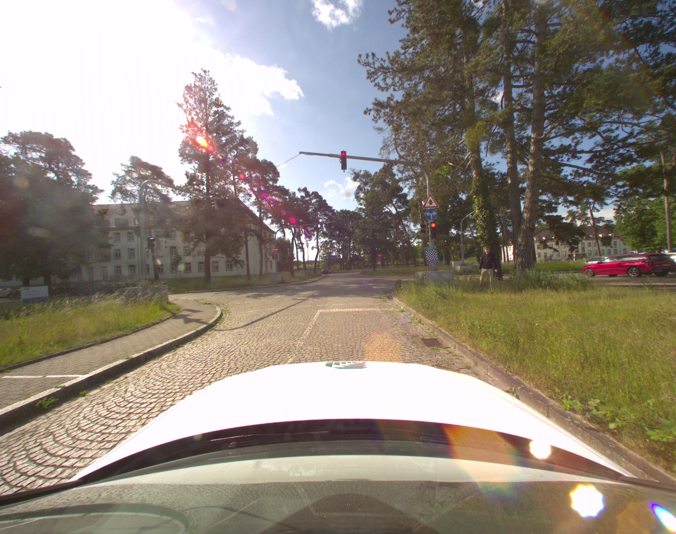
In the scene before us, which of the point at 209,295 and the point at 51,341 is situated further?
the point at 209,295

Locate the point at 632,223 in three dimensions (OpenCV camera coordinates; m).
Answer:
(87.47, -12.50, 76.48)

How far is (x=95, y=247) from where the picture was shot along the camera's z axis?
26.5 m

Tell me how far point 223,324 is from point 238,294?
10.7 metres

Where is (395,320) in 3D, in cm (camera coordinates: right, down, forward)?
(152, 155, 728)

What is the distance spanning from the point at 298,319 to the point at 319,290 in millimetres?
10272

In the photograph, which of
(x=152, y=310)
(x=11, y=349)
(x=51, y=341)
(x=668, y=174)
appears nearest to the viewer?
(x=11, y=349)

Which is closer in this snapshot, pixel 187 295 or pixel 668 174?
pixel 668 174

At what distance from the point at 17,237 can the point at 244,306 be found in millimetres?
25005

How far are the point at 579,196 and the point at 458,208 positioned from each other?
95.1 feet

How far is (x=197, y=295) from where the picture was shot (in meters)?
18.9

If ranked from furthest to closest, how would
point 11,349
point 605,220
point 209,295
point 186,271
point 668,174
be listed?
point 605,220, point 186,271, point 209,295, point 668,174, point 11,349

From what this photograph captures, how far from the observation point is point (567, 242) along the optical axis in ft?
102

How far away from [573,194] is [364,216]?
2871cm

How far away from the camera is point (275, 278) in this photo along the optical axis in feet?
96.1

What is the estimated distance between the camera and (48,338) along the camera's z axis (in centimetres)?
546

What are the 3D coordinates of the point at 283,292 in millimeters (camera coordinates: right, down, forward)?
(-4084, 1850, 17510)

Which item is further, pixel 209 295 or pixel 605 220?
pixel 605 220

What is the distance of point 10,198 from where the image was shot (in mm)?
22438

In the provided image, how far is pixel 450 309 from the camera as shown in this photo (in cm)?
694

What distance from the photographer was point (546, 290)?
26.8 feet

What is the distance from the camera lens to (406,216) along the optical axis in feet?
131

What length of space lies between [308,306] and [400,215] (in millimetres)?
34682
